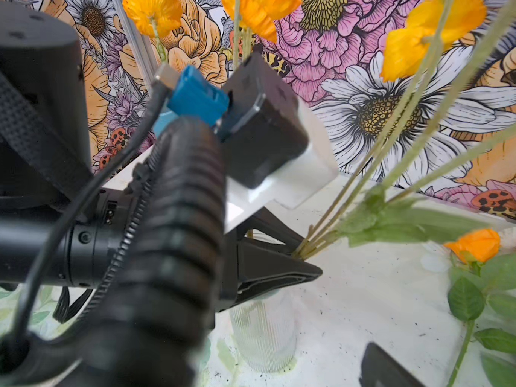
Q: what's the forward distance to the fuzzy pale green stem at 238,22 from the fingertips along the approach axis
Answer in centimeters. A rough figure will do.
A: 16 centimeters
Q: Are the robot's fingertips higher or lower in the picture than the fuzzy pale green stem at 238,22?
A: lower
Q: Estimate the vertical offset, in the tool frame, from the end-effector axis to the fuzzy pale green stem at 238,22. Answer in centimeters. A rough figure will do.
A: up: 12 centimeters
